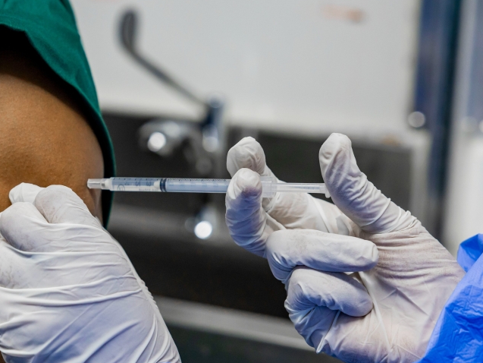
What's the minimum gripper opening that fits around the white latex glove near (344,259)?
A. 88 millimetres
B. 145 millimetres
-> A. 88 millimetres
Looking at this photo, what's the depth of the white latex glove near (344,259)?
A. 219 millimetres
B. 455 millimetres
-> B. 455 millimetres
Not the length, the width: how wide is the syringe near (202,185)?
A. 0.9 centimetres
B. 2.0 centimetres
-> A. 0.9 centimetres
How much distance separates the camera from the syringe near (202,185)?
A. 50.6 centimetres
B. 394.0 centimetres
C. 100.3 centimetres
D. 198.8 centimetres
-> A. 50.6 centimetres
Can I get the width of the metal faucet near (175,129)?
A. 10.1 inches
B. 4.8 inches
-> B. 4.8 inches
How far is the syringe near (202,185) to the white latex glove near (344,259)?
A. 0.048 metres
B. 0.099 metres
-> B. 0.099 metres
